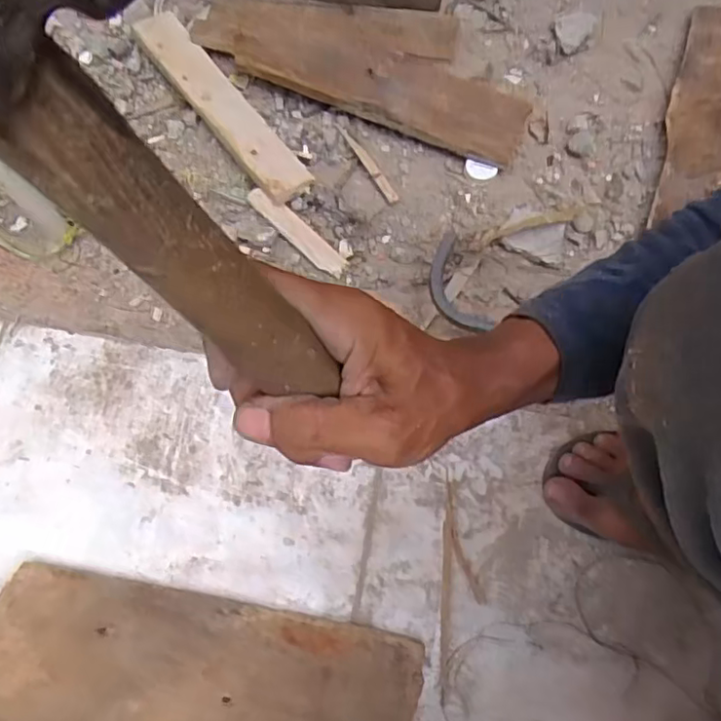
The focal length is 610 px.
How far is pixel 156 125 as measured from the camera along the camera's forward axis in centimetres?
79.6

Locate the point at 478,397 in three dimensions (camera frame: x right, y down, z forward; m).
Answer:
(0.053, 0.016, 0.272)

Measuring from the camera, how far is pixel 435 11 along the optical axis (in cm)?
83.4

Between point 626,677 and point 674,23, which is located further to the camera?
point 674,23

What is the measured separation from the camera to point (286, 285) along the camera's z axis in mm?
228

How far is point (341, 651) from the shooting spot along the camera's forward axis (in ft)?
1.606

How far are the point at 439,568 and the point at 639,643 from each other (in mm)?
175

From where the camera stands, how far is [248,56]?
29.86 inches

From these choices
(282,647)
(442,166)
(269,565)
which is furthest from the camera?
(442,166)

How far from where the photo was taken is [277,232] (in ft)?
2.338

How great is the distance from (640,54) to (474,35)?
0.223 metres

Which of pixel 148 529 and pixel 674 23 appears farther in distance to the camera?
pixel 674 23

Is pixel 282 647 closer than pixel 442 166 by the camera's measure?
Yes

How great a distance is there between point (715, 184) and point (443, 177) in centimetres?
30.2

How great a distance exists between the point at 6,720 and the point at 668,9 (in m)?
1.065

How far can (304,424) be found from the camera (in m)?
0.235

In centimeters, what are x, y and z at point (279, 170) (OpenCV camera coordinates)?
(-9.8, -22.8, 73.1)

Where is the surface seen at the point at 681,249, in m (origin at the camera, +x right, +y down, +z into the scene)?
(0.167, -0.058, 0.317)

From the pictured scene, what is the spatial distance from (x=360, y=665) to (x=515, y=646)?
132mm

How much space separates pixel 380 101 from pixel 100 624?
2.060ft

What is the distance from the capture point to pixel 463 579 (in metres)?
0.532

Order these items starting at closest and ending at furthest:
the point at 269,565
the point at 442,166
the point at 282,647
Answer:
the point at 282,647 < the point at 269,565 < the point at 442,166

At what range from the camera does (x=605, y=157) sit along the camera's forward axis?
0.740m
